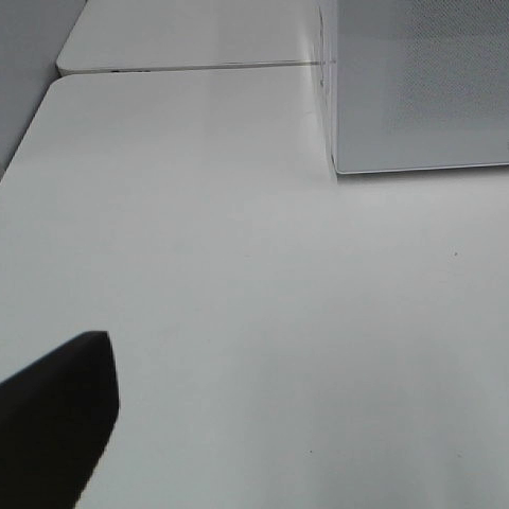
<question>how to center the jaws on the white microwave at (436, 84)? left or right, up or down, how much
In cm, please.</question>
<answer>10.0 cm right, then 3.0 cm up</answer>
<question>Question for the scene: gripper goes 58 cm ahead in its facing direction — is the white microwave still beyond it? (yes/no)</question>
<answer>no</answer>
